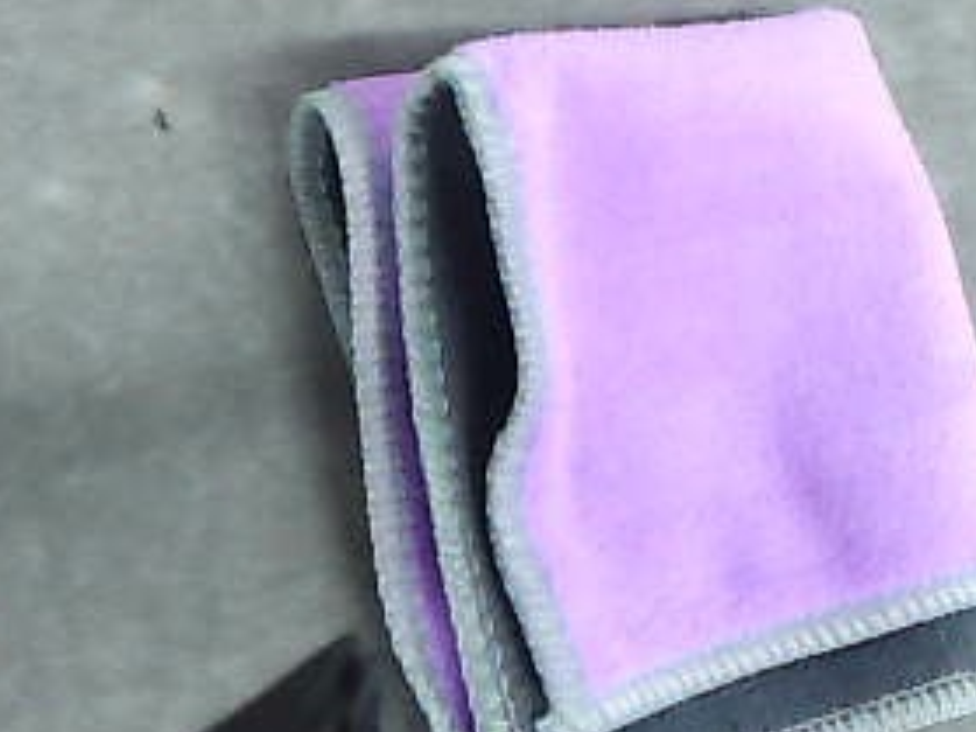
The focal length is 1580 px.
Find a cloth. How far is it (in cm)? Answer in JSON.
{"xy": [694, 488], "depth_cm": 25.9}
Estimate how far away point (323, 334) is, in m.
0.266
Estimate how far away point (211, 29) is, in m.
0.271
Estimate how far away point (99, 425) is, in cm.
24.5
